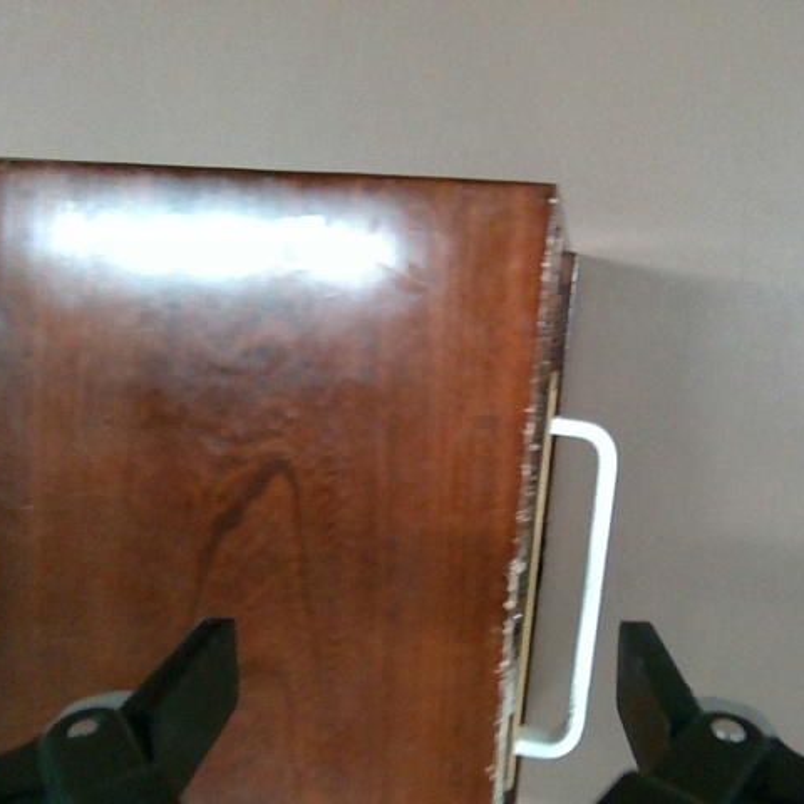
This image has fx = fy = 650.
- Please give the horizontal and the vertical move that line up the jaws with the white handle. Measure in centimetres. A rough figure will do. Leave out the unit. Count left and down as positive.
= [-5, +11]
- Please report the distance between the lens and the white handle. Measure in centimetres. A rough figure will do. Leave out the unit.
= 31
